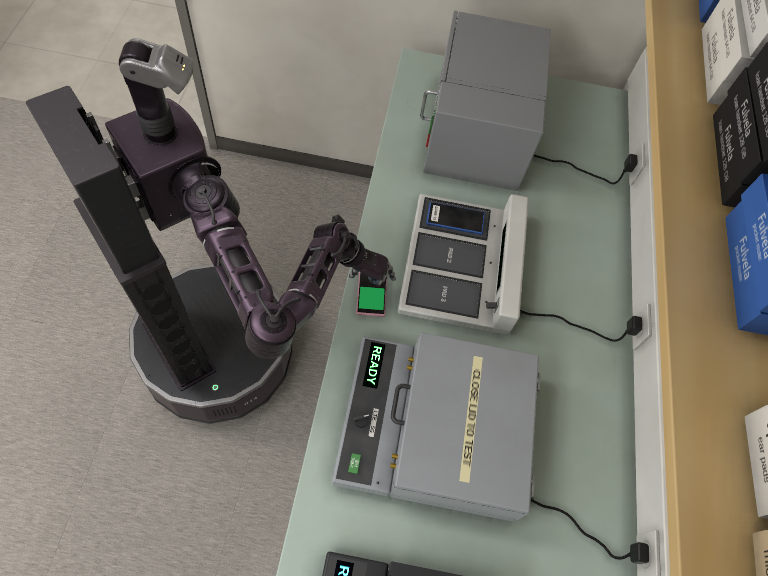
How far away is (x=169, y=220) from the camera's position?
4.538 feet

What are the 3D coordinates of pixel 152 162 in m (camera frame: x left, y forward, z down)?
(0.463, 1.252, -0.251)

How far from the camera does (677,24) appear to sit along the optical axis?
3.375 ft

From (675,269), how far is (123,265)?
1091 millimetres

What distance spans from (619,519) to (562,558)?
0.516ft

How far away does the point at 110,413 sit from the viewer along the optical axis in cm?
215.9

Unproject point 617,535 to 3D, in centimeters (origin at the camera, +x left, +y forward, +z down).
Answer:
(-49.6, 132.9, 52.5)

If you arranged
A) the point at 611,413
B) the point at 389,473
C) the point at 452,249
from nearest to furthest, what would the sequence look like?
the point at 389,473 → the point at 611,413 → the point at 452,249

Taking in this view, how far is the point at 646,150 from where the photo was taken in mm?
1666

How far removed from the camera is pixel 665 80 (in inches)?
37.85

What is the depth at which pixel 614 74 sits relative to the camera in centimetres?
206.2

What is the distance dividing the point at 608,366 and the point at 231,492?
1279 mm

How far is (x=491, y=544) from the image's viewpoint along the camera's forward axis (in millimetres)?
1300

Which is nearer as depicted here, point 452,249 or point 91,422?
point 452,249

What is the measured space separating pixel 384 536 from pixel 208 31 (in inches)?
70.68

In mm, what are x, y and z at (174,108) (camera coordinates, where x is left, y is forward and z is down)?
(443, 1324, -380)

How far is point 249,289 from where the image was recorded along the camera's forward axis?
120.1 cm

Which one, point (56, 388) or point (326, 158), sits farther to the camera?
point (326, 158)

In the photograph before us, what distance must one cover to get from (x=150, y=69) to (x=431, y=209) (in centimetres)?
78.7

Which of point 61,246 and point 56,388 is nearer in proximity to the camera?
point 56,388

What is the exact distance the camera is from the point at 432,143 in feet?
5.397

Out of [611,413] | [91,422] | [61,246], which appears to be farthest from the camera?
[61,246]

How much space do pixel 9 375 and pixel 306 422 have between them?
1053mm
